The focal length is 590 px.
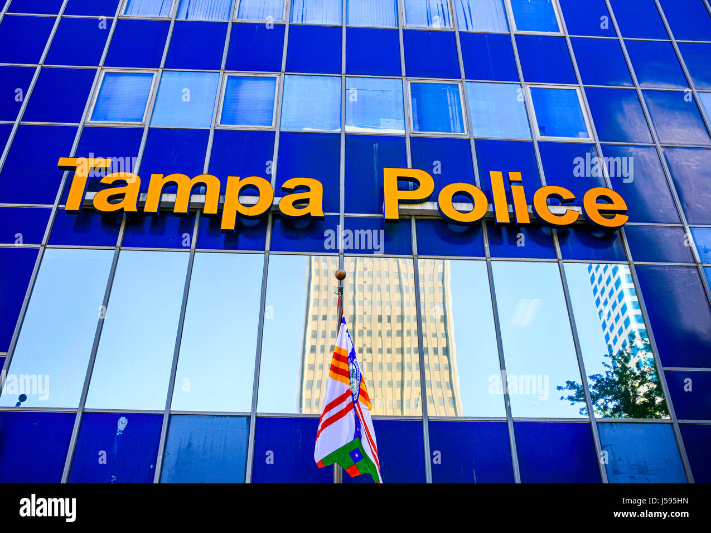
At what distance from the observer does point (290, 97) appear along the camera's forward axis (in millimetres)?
15746

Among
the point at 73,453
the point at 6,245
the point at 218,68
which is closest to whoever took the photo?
the point at 73,453

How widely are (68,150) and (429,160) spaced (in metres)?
8.99

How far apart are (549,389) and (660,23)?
41.6ft

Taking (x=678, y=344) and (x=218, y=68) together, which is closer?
(x=678, y=344)

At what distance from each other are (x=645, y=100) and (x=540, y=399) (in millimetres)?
9522

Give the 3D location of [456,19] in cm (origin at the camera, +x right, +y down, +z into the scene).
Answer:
(303, -739, 1752)

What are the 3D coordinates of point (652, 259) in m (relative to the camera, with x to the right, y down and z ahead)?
(6.98, -0.16, 13.82)

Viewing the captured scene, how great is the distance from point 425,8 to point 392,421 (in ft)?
41.1

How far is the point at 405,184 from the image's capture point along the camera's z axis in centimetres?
1446

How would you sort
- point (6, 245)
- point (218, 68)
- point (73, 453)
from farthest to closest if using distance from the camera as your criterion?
point (218, 68)
point (6, 245)
point (73, 453)

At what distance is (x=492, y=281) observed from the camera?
43.8 ft

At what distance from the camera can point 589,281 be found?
44.3ft

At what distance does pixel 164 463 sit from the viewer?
11.1 meters

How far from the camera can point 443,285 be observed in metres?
13.2

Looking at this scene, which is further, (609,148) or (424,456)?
(609,148)

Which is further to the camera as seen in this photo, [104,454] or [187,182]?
[187,182]

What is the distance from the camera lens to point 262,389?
11839mm

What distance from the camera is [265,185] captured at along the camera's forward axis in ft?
45.6

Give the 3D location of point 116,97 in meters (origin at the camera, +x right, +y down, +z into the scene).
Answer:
(-6.32, -4.45, 15.47)

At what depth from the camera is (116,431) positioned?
11262 mm

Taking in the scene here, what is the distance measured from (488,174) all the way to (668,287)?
4.91 m

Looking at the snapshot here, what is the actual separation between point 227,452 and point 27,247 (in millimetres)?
6619
